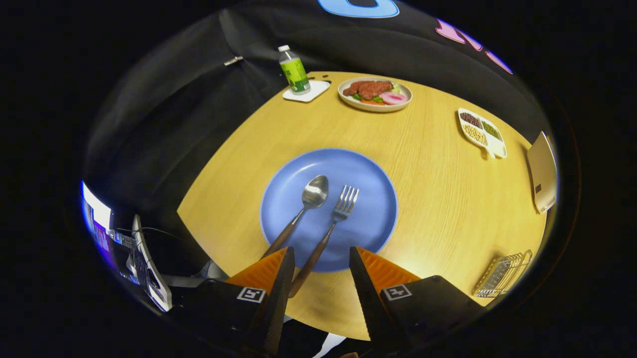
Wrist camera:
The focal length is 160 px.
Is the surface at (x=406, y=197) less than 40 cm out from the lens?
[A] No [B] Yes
[B]
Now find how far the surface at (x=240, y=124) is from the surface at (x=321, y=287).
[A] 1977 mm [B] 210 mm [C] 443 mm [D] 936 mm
[D]
